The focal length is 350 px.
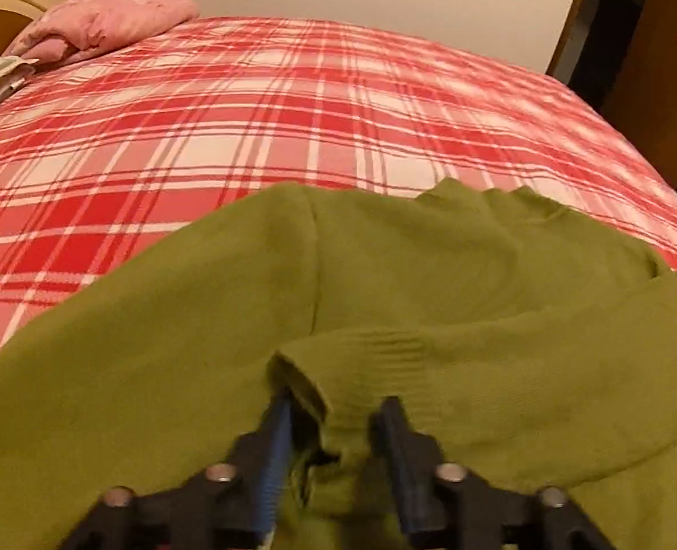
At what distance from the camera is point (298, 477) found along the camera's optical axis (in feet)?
0.311

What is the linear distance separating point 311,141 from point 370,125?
0.078 metres

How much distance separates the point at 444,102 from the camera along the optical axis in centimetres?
42.5

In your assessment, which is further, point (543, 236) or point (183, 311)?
point (543, 236)

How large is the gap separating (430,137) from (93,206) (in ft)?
1.002

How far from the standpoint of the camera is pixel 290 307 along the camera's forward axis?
15.0 centimetres

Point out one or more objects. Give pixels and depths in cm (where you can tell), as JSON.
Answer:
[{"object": "pink pillow", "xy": [116, 15]}, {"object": "green sweater", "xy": [458, 272], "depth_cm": 19.1}]

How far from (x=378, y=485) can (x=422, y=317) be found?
0.084 m

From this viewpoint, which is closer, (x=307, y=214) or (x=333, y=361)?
(x=333, y=361)

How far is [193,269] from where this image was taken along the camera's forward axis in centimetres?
15.8

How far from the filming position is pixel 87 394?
10.7 centimetres

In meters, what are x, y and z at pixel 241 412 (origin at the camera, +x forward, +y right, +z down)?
(0.112, -0.034, 0.047)

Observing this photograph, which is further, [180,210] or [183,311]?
[180,210]

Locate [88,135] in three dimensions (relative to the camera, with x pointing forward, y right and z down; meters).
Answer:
(0.257, -0.241, -0.146)

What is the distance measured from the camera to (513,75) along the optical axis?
80.8 centimetres

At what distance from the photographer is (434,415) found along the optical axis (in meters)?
0.125

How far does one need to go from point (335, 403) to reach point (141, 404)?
75 millimetres

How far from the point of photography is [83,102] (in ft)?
1.035
